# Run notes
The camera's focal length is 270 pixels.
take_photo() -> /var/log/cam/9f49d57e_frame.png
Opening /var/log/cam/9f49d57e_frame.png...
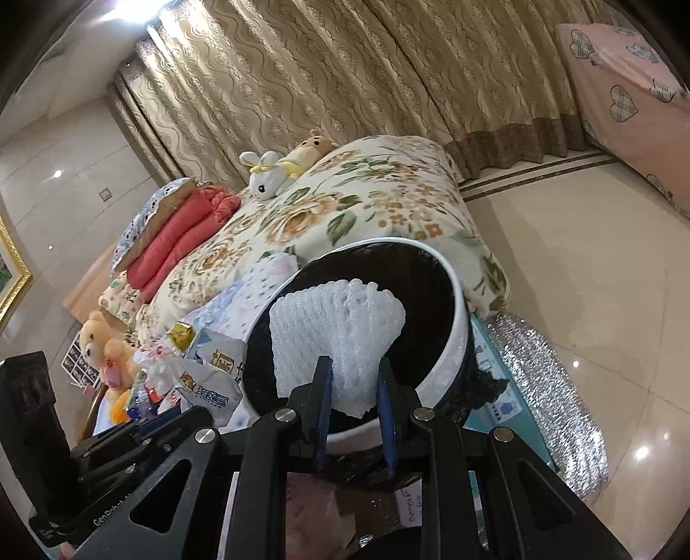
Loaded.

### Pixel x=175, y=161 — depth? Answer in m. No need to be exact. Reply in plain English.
The camera is separated from pixel x=175, y=161 by 1.42 m.

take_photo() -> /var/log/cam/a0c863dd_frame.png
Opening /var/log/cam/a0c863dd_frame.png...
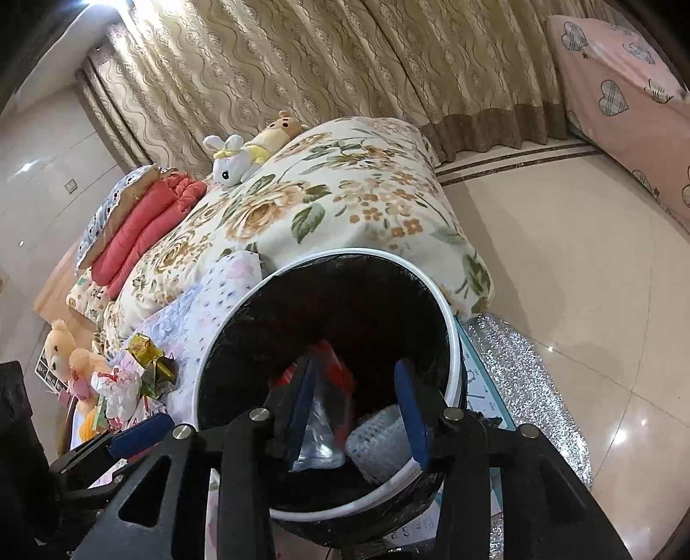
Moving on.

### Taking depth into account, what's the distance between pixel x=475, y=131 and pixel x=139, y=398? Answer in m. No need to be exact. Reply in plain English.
Measured in 3D, the distance from pixel x=475, y=131 to pixel x=139, y=398 is 1.65 m.

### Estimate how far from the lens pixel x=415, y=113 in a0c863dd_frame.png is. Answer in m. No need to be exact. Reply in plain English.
Looking through the camera, pixel x=415, y=113 in a0c863dd_frame.png is about 1.09 m away.

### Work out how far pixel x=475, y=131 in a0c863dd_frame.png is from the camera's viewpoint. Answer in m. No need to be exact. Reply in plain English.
Looking through the camera, pixel x=475, y=131 in a0c863dd_frame.png is about 1.13 m away.

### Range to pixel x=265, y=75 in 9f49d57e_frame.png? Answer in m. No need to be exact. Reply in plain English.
The camera sees pixel x=265, y=75 in 9f49d57e_frame.png at a depth of 1.04 m.

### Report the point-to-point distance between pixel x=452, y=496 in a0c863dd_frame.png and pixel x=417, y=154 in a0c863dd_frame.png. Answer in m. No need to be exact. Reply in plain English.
The distance from pixel x=452, y=496 in a0c863dd_frame.png to pixel x=417, y=154 in a0c863dd_frame.png is 0.76 m.

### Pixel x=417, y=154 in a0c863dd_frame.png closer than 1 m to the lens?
yes

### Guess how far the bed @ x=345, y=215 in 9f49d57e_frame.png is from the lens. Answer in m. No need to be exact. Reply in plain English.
Along the camera's viewing axis, the bed @ x=345, y=215 in 9f49d57e_frame.png is 0.44 m out.

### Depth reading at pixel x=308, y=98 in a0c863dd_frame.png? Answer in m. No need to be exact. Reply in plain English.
The distance between the camera and pixel x=308, y=98 in a0c863dd_frame.png comes out to 1.05 m.

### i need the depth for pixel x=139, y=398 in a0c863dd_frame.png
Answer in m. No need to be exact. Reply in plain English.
From the lens, pixel x=139, y=398 in a0c863dd_frame.png is about 0.22 m away.

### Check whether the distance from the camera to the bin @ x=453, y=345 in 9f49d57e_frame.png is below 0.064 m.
no

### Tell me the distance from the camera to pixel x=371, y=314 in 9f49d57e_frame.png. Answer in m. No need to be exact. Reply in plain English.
From where the picture was taken, pixel x=371, y=314 in 9f49d57e_frame.png is about 0.11 m away.

